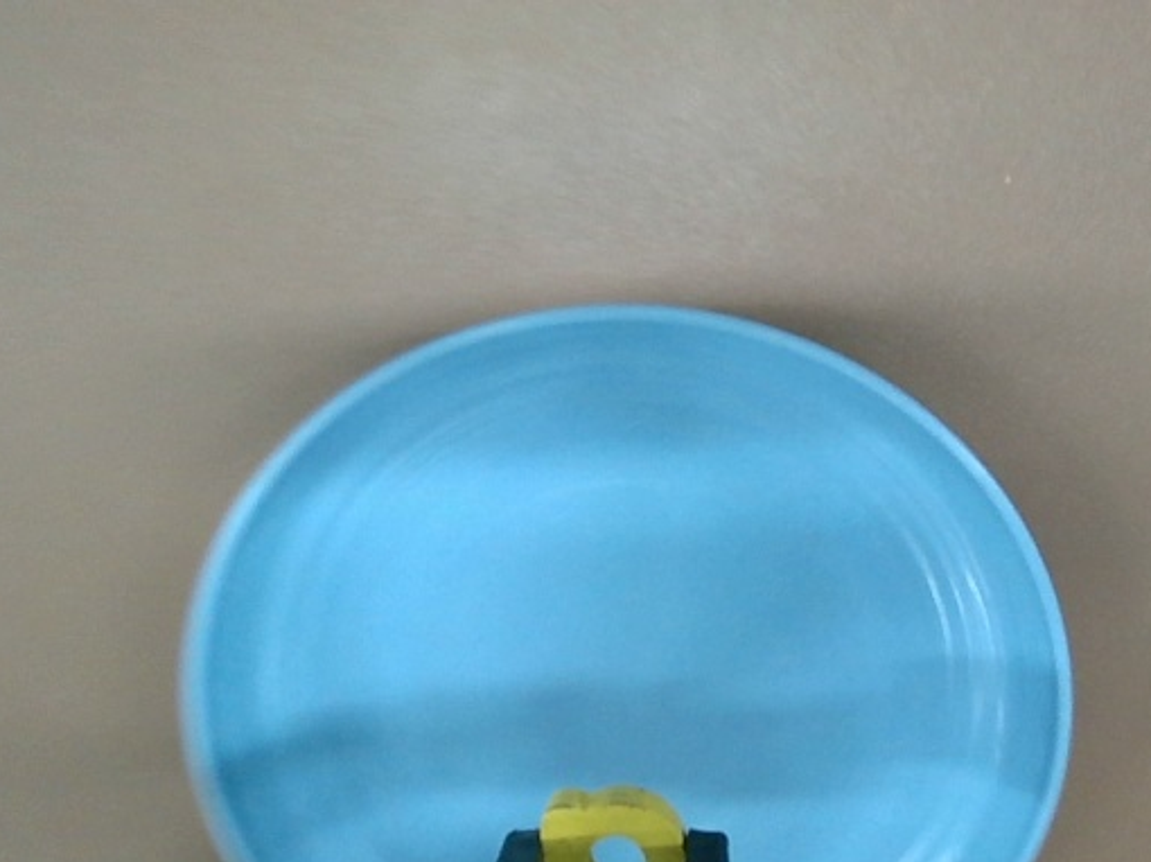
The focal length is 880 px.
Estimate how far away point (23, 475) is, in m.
0.202
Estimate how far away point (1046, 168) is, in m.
0.184
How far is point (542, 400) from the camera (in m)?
0.187
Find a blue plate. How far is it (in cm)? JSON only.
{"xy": [657, 551], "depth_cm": 20.4}
